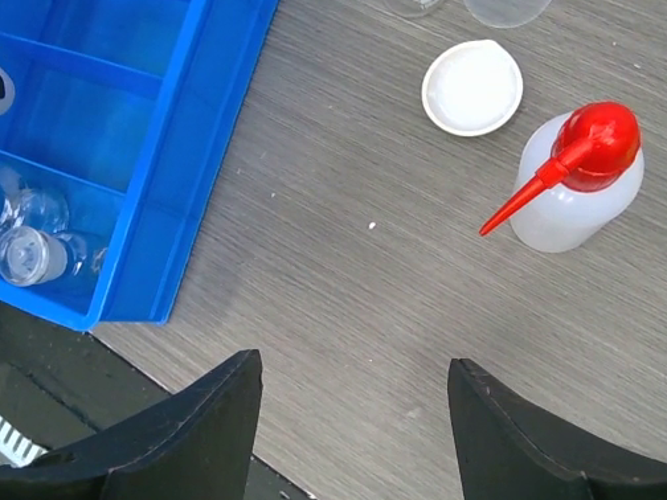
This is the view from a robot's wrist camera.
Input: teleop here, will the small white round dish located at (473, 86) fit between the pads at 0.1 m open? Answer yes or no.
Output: yes
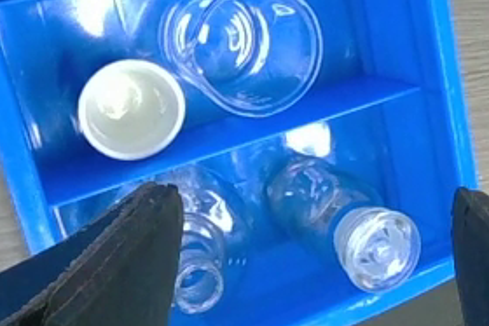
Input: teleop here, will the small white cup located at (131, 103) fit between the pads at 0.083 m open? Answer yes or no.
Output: yes
